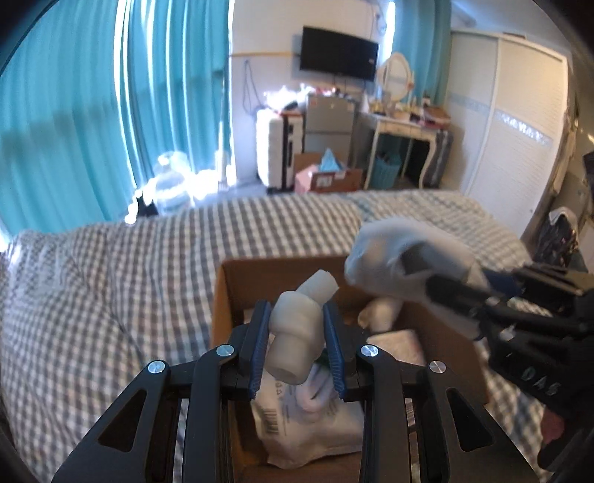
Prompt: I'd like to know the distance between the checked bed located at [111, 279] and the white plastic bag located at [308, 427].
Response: about 33.5 cm

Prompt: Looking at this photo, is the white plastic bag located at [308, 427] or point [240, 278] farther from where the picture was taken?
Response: point [240, 278]

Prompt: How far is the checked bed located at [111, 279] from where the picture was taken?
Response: about 27.0 cm

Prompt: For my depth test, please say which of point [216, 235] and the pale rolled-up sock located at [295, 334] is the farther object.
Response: point [216, 235]

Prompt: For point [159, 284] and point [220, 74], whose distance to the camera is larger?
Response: point [220, 74]

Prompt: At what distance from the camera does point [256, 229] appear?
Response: about 35.3 cm

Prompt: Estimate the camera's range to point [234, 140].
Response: about 177.3 cm

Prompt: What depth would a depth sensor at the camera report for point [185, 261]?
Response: about 30.8 cm

